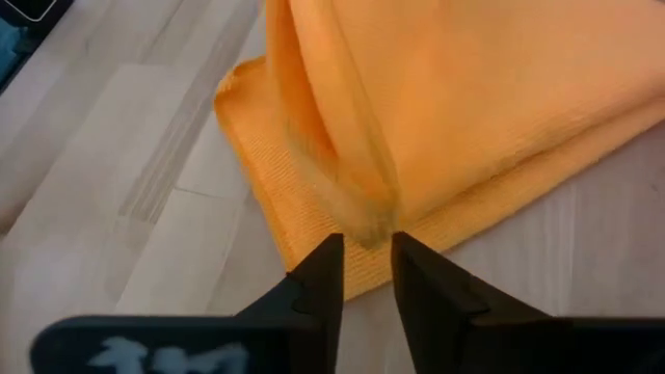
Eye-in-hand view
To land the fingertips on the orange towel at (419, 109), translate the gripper three centimetres right, four centimetres up and five centimetres forward.
